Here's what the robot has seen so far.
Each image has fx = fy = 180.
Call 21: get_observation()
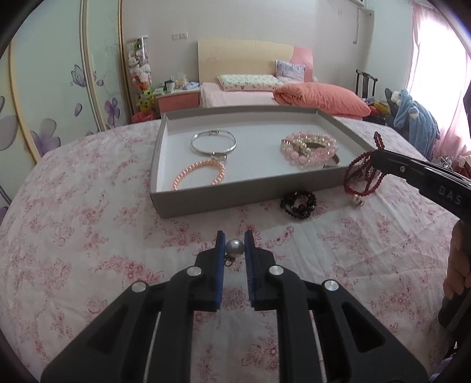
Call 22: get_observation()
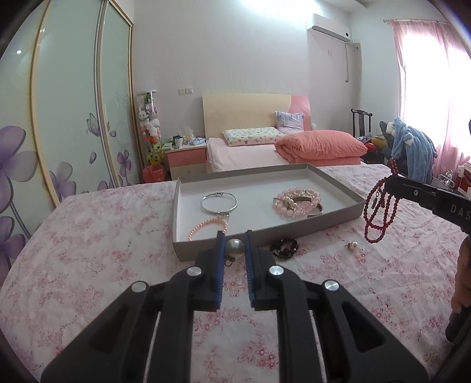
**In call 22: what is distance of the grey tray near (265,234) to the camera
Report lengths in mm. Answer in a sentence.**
The grey tray near (265,234) appears at a camera distance of 228 mm.

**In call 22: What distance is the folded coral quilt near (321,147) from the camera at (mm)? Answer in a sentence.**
The z-distance from the camera to the folded coral quilt near (321,147) is 1195 mm.

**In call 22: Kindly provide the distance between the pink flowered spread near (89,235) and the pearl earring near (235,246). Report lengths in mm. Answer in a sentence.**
The 3D distance between the pink flowered spread near (89,235) and the pearl earring near (235,246) comes to 312 mm.

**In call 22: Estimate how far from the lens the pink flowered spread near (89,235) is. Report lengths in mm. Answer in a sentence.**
The pink flowered spread near (89,235) has a depth from the camera of 251 mm.

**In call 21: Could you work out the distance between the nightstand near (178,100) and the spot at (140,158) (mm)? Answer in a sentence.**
Going straight from the nightstand near (178,100) to the spot at (140,158) covers 1717 mm.

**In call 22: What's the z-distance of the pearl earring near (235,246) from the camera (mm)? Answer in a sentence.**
Relative to the camera, the pearl earring near (235,246) sits at a depth of 114 mm.

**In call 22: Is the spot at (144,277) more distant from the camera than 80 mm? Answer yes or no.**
Yes.

